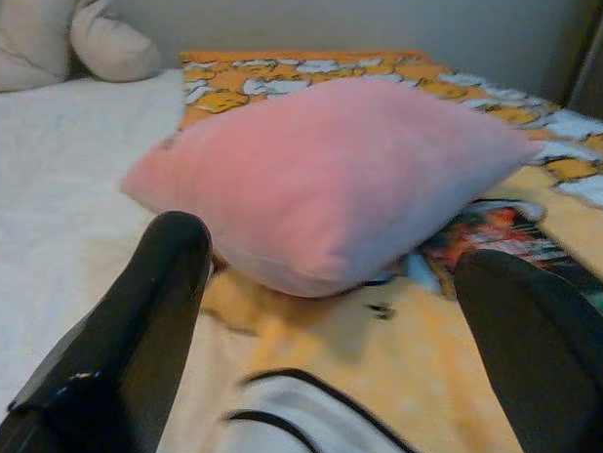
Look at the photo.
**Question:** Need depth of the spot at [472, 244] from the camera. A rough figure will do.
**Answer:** The estimated depth of the spot at [472, 244] from the camera is 41 cm.

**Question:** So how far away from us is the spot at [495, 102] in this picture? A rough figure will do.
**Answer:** Relative to the camera, the spot at [495, 102] sits at a depth of 89 cm.

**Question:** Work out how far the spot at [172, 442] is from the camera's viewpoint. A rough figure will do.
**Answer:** Measured from the camera, the spot at [172, 442] is 27 cm away.

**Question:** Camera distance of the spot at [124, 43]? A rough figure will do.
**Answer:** From where the picture was taken, the spot at [124, 43] is about 102 cm away.

